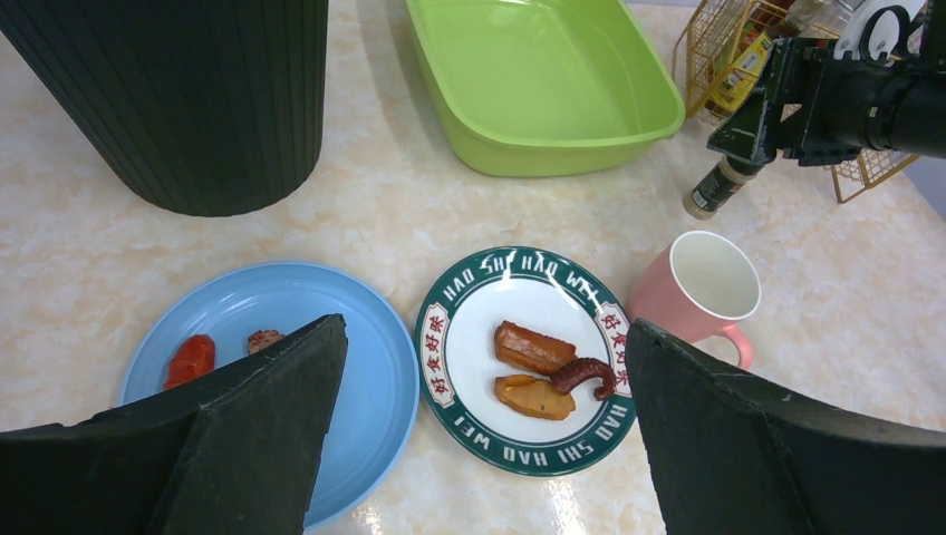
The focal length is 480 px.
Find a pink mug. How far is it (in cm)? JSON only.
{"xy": [691, 273], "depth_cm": 43.3}
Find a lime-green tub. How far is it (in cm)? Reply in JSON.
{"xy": [553, 89], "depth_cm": 60.9}
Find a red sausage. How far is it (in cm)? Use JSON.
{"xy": [586, 368], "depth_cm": 38.5}
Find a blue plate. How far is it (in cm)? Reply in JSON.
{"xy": [277, 294], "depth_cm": 38.7}
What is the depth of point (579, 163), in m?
0.500
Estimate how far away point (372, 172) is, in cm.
48.4
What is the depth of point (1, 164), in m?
0.399
